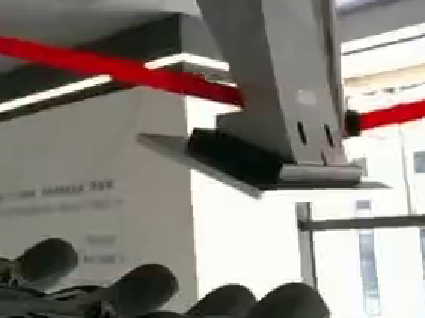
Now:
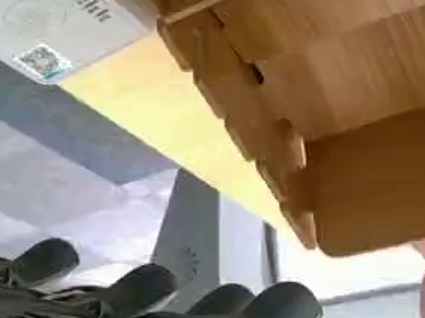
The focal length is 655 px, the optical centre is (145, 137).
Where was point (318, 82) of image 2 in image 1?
out of view
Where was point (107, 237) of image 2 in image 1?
out of view
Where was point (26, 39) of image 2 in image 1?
out of view
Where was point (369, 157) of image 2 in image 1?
out of view
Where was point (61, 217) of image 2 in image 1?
out of view
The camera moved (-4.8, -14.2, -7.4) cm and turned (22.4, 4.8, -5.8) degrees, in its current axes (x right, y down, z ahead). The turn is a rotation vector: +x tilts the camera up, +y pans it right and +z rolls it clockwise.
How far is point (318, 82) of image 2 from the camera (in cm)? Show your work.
Match in image 1: out of view, so can't triangulate
Depth ≈ 29.6 cm
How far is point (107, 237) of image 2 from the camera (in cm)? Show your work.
Match in image 1: out of view, so can't triangulate
Depth ≈ 274.1 cm
